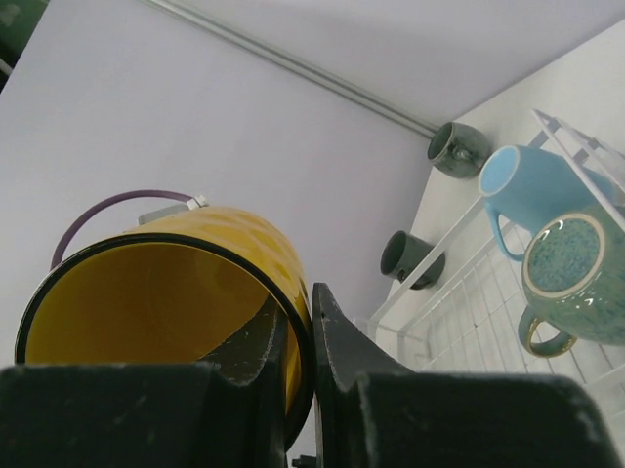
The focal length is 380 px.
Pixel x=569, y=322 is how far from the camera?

Approximately 11.0 inches

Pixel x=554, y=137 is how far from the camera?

Approximately 13.2 inches

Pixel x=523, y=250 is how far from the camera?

Approximately 20.0 inches

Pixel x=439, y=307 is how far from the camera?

Approximately 25.7 inches

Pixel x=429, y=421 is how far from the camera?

Approximately 1.2 inches

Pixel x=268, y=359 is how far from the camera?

Approximately 3.0 inches

